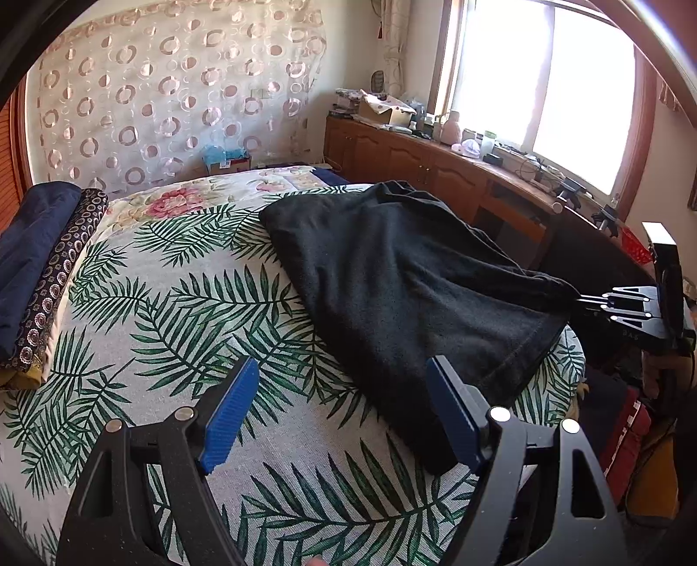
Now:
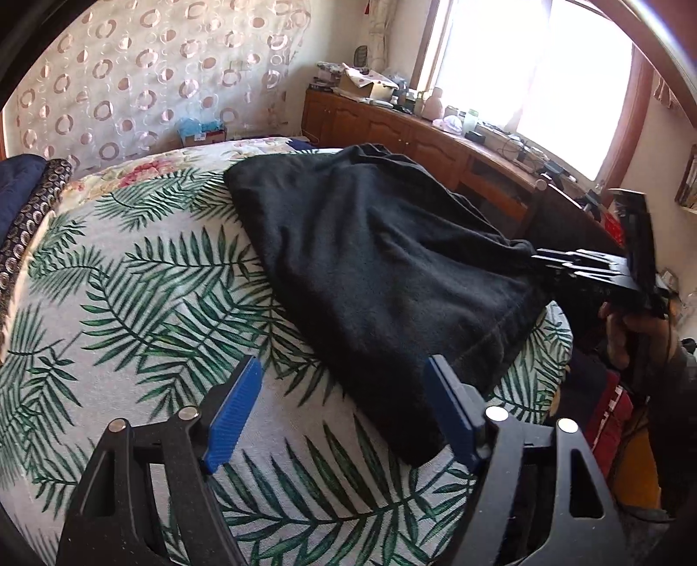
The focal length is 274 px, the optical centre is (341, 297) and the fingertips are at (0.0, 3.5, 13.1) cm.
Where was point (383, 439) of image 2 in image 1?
[410, 453]
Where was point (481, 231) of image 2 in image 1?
[500, 265]
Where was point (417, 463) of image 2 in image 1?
[438, 473]
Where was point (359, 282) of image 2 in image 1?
[390, 320]
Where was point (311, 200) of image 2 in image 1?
[343, 240]
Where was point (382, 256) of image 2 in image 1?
[409, 294]
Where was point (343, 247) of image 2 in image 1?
[374, 287]
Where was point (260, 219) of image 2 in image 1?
[299, 260]
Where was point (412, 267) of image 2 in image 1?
[436, 304]
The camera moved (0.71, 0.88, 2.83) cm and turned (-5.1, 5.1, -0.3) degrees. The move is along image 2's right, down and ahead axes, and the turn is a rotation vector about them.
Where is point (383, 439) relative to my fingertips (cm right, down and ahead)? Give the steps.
Match in image 1: (410, 453)
Lens distortion: too large to triangulate
Estimated depth ≈ 13.6 cm
Right of the camera ≈ 2.3 cm
Down from the camera ≈ 7.9 cm
From the fingertips = (right, down, depth) − fingertips = (2.3, 7.9, 13.6) − (0.0, 3.5, 13.1) = (2.3, 4.4, 0.5) cm
Would the fingertips close on that exact spot? no
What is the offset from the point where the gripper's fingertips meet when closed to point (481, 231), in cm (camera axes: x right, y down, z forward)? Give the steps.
Match in image 1: (500, 265)
Lens distortion: too large to triangulate
Estimated depth ≈ 23.4 cm
Right of the camera ≈ 13.4 cm
Down from the camera ≈ -6.4 cm
From the fingertips = (right, down, depth) − fingertips = (13.4, -6.4, 23.4) − (0.0, 3.5, 13.1) = (13.4, -9.9, 10.3) cm
Would the fingertips close on that exact spot? no
